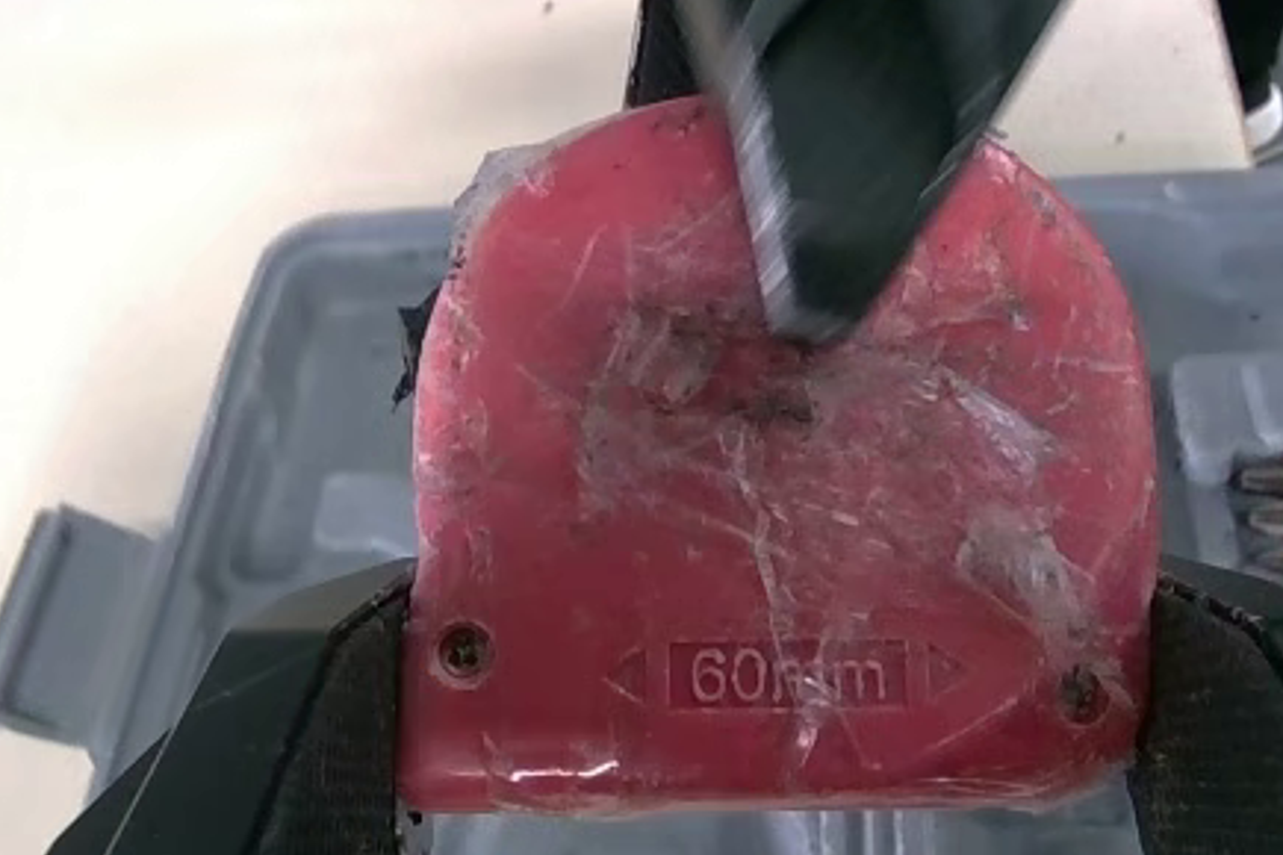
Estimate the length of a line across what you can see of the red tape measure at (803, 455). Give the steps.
Real size ≈ 5.8 cm
Endpoints: (414, 455), (1154, 455)
Size in the image = 1154 − 414 = 740 px
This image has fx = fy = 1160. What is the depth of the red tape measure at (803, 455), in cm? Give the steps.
Depth = focal length × real size / size in the image = 1160 × 5.8 / 740 = 9.1 cm
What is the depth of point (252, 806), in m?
0.06
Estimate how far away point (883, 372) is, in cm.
9.0
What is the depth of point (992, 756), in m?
0.09
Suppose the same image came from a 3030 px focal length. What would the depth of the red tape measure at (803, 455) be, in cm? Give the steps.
Depth = focal length × real size / size in the image = 3030 × 5.8 / 740 = 23.7 cm
